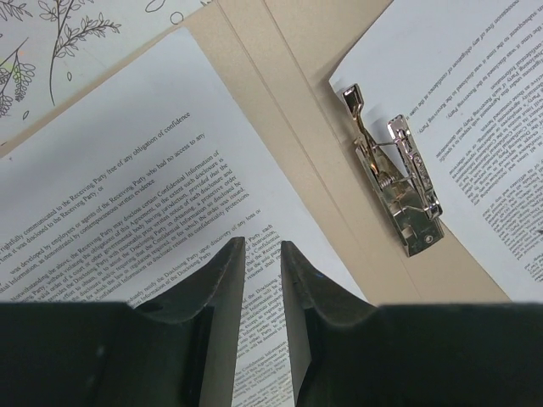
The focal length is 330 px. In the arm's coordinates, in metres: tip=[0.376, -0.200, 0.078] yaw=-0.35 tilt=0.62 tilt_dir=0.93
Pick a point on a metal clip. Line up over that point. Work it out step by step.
Metal clip: at (408, 197)
Spot straight below the gripper: (243, 210)
Gap right in the picture ≈ 0.108 m
Gap up in the picture ≈ 0.005 m
Picture right, in the arm's axes = (cos(yaw), sin(yaw)) = (cos(-0.35), sin(-0.35)) = (0.939, -0.343)
Picture up, in the arm's axes = (-sin(yaw), cos(yaw)) = (0.343, 0.939)
Move = gap right × picture right + gap up × picture up = 0.108 × (0.939, -0.343) + 0.005 × (0.343, 0.939) = (0.103, -0.032) m
New position = tip + move = (0.376, -0.200) + (0.103, -0.032) = (0.479, -0.232) m
Length of the move = √(0.103² + (-0.032)²) = 0.108 m
Lined up before the move (within 0.02 m)? 0.108 ≥ 0.02, so no
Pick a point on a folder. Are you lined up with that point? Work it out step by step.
Folder: at (276, 51)
Spot straight below the gripper: (243, 210)
Gap right in the picture ≈ 0.019 m
Gap up in the picture ≈ 0.090 m
Picture right, in the arm's axes = (cos(yaw), sin(yaw)) = (cos(-0.35), sin(-0.35)) = (0.939, -0.343)
Picture up, in the arm's axes = (-sin(yaw), cos(yaw)) = (0.343, 0.939)
Move = gap right × picture right + gap up × picture up = 0.019 × (0.939, -0.343) + 0.090 × (0.343, 0.939) = (0.049, 0.078) m
New position = tip + move = (0.376, -0.200) + (0.049, 0.078) = (0.425, -0.122) m
Length of the move = √(0.049² + 0.078²) = 0.092 m
Lined up (within 0.02 m)? 0.092 ≥ 0.02, so no
